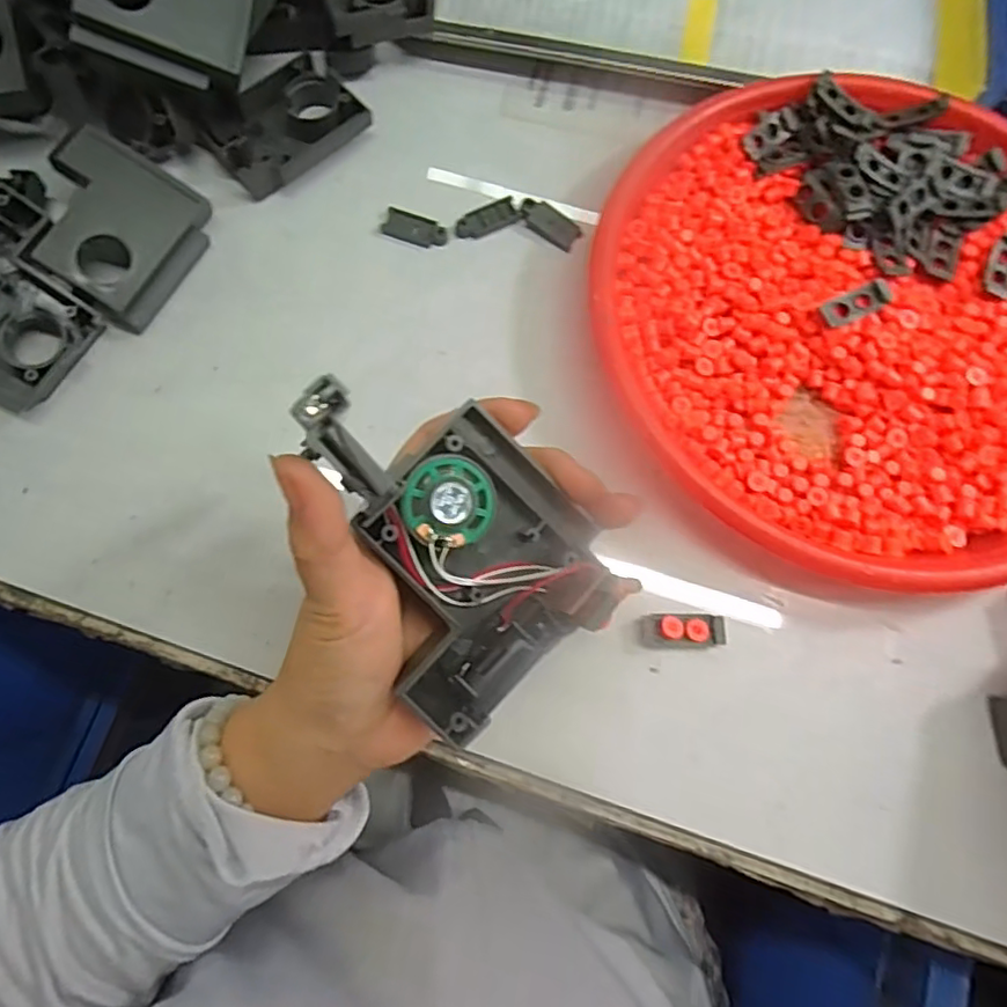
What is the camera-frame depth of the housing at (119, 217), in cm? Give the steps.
Opposite edges: (50, 153), (196, 264)
True size across the view ~ 9.1 cm
Size in pixels = sqrt((196 - 50)**2 + (264 - 153)**2) = 183 px
Focal length ~ 660 px
Distance = focal length * true size / size in pixels = 660 * 9.1 / 183 = 32.8 cm
